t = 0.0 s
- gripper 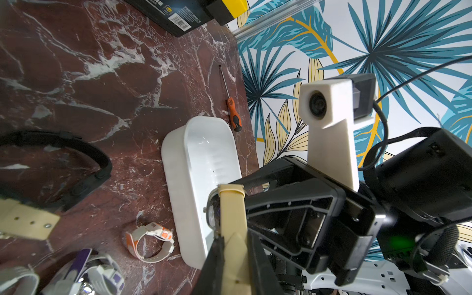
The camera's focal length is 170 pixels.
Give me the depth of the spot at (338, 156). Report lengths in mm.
That's 135 mm.

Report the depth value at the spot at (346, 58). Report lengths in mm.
Looks like 596 mm.

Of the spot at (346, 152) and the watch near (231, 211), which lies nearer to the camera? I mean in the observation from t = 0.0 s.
I'd say the watch near (231, 211).

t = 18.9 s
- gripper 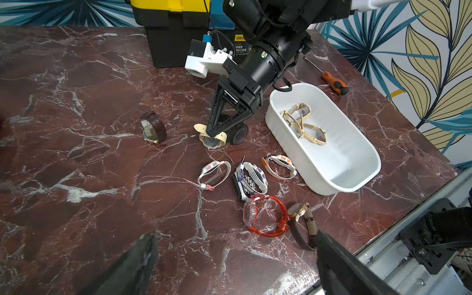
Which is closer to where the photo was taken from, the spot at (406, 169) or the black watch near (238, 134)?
The black watch near (238, 134).

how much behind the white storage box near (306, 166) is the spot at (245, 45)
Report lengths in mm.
144 mm, approximately.

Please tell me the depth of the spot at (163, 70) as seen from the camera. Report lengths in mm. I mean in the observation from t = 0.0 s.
Its depth is about 302 mm.

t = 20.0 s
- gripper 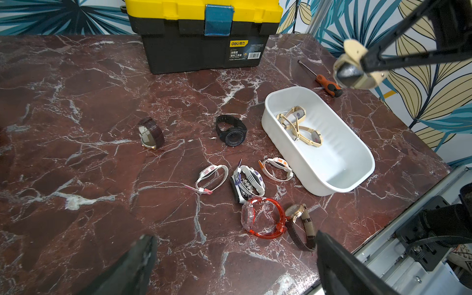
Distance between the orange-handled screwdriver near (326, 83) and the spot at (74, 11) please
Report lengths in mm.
749 mm or so.

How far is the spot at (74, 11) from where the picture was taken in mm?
Looks like 433 mm.

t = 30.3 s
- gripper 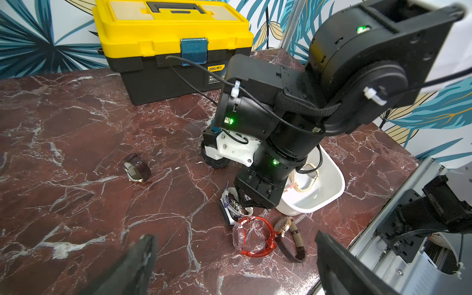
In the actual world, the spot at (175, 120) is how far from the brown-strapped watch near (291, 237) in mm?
371 mm

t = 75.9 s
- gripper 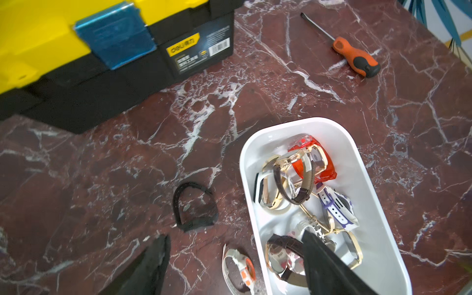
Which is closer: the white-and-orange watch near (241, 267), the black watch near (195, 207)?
Looks like the white-and-orange watch.

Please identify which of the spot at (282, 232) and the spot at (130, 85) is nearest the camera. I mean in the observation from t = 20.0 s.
It's the spot at (282, 232).

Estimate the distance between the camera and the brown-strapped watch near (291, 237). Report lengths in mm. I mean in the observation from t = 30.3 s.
Somewhere near 325 mm.

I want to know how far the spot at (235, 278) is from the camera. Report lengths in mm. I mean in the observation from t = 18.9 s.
It's roughly 242 mm from the lens.

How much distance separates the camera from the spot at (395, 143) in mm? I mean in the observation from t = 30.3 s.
It's 564 mm away.

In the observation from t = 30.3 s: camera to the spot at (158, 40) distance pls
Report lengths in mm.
Somewhere near 346 mm.

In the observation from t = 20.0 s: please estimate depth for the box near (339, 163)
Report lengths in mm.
The camera is 400 mm from the box near (339, 163).

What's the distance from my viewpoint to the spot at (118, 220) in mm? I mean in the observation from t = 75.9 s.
Somewhere near 264 mm.

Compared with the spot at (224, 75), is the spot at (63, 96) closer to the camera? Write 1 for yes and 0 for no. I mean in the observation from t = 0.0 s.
1

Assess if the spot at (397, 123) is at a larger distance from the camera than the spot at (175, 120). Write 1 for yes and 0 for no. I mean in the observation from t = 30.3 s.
1

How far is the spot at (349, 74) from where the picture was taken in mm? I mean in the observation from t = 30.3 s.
About 123 mm.

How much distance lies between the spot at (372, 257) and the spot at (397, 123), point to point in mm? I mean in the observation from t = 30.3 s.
Estimated: 501 mm.

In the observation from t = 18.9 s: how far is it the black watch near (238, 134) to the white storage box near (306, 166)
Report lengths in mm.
About 144 mm, straight-line.

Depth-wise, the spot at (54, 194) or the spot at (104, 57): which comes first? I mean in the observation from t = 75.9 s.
It looks like the spot at (104, 57) is nearer.

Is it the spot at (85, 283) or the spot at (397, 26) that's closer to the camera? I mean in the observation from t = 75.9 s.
It looks like the spot at (85, 283) is nearer.

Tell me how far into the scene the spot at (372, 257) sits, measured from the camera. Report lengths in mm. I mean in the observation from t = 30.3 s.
The camera is 331 mm from the spot at (372, 257).

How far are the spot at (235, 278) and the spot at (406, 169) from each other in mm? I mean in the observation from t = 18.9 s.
Approximately 502 mm.

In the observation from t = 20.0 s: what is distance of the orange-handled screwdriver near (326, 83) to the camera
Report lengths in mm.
I'd say 547 mm.

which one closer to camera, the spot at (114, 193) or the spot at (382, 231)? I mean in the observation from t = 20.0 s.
The nearer one is the spot at (114, 193).

